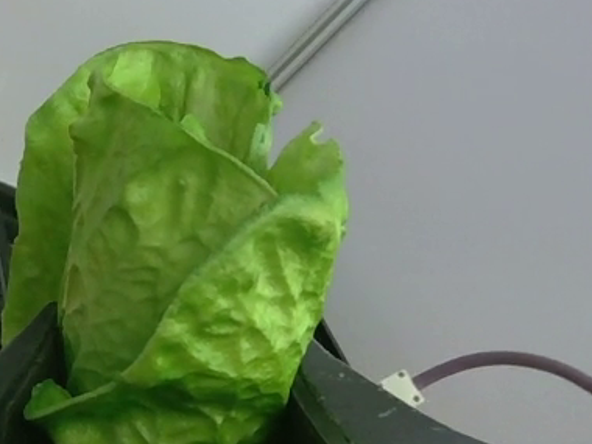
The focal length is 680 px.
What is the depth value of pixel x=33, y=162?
12 centimetres

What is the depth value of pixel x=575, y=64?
89 centimetres

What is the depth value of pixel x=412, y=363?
94 centimetres

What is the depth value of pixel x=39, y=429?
8 centimetres

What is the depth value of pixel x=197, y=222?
9 centimetres

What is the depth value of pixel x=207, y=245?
9 centimetres

